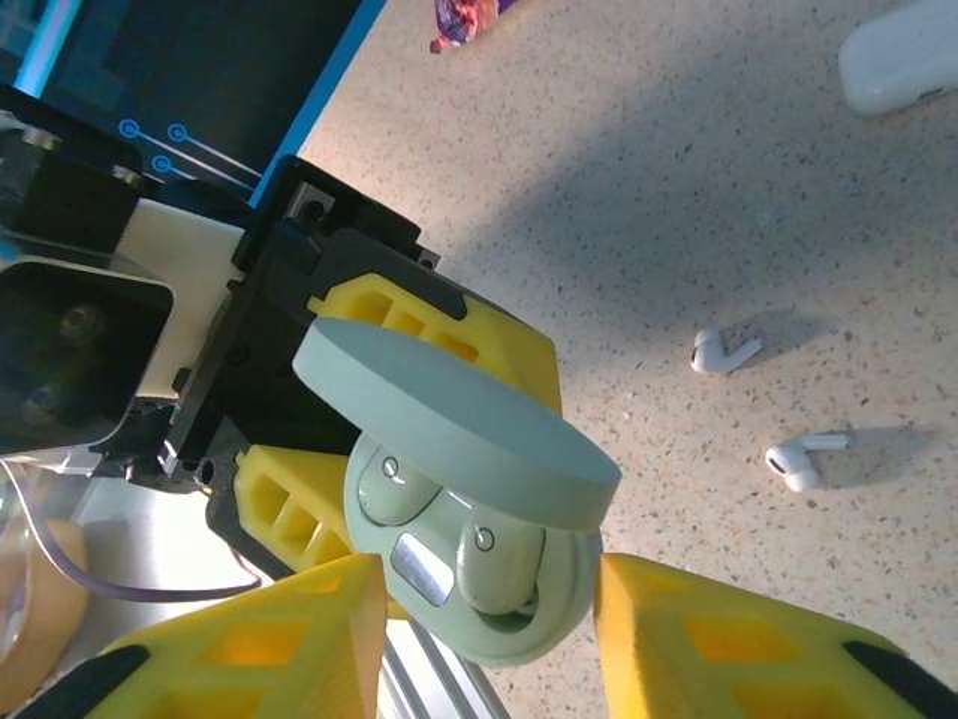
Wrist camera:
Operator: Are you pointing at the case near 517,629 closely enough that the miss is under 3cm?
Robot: Yes
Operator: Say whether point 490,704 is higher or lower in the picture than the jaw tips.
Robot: Lower
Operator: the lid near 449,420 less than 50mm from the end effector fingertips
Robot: Yes
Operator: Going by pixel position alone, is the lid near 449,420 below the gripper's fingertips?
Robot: No
